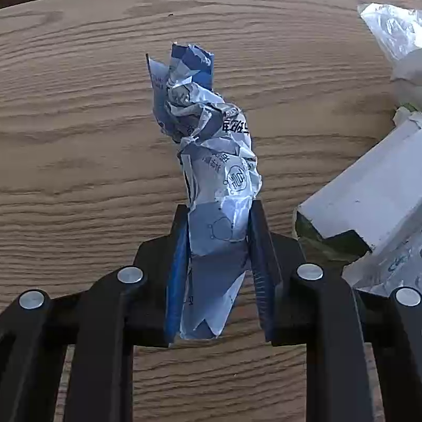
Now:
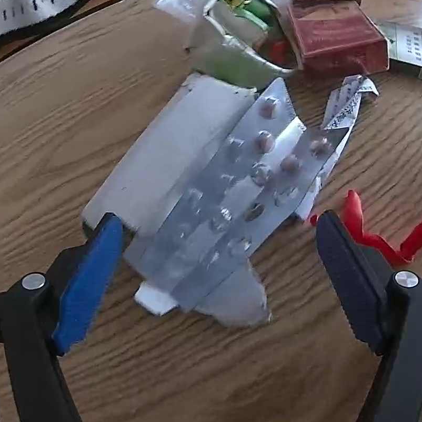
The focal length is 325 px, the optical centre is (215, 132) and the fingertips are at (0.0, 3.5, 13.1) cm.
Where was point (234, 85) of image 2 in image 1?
out of view
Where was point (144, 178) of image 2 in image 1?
[378, 199]
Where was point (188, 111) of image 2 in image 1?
[416, 148]
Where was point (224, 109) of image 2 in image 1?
out of view
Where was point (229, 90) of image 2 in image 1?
out of view
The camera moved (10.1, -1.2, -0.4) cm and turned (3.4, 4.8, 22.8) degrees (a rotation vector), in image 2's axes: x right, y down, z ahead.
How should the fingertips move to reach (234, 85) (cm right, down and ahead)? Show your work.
Match in image 1: out of view, so can't triangulate
Depth by eye ≈ 17.6 cm
Right of the camera = (x - centre x) × depth / focal length = (234 - 215) × 17.6 / 325 = 1.0 cm
Down from the camera = (y - centre y) × depth / focal length = (85 - 132) × 17.6 / 325 = -2.5 cm
Offset = (right, down, depth) - fingertips = (1.0, -2.5, 17.6) - (0.0, 3.5, 13.1) = (1.0, -6.0, 4.5) cm
If I closed now, would that point be between the fingertips? no
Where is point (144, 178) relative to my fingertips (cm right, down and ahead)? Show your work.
Match in image 1: (378, 199)
Lens distortion: too large to triangulate
Depth by eye ≈ 13.8 cm
Right of the camera = (x - centre x) × depth / focal length = (144 - 215) × 13.8 / 325 = -3.0 cm
Down from the camera = (y - centre y) × depth / focal length = (178 - 132) × 13.8 / 325 = 2.0 cm
Offset = (right, down, depth) - fingertips = (-3.0, 2.0, 13.8) - (0.0, 3.5, 13.1) = (-3.0, -1.5, 0.7) cm
If I closed now, would that point be between the fingertips? maybe
